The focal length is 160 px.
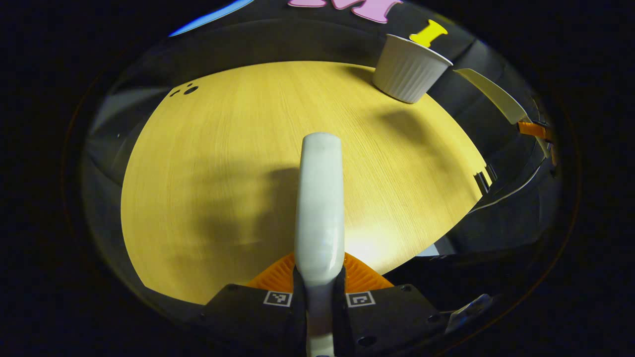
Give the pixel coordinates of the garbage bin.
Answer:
[409, 70]

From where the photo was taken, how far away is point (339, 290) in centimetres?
6.6

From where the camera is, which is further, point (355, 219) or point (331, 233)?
point (355, 219)

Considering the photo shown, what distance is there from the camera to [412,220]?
21.2 centimetres

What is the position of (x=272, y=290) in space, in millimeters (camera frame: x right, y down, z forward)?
(-25, 69, 66)

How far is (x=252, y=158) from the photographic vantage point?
0.217 meters

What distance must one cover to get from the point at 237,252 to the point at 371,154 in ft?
0.851

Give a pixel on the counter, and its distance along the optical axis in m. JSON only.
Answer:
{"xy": [198, 148], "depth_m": 0.209}

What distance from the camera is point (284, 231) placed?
0.603ft

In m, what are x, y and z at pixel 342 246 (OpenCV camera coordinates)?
(0.016, 0.047, 0.092)

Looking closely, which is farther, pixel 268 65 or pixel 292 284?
pixel 268 65

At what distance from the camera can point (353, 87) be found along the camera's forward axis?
344 millimetres

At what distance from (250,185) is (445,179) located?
14.62 inches

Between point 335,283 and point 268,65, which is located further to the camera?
point 268,65

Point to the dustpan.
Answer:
[491, 93]

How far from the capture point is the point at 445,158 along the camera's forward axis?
0.287 m

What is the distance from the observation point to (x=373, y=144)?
0.862ft

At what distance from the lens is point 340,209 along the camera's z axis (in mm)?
101

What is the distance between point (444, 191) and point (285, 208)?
0.306 metres

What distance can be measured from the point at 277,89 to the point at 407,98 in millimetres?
347

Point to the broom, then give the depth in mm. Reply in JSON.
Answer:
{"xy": [320, 198], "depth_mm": 100}
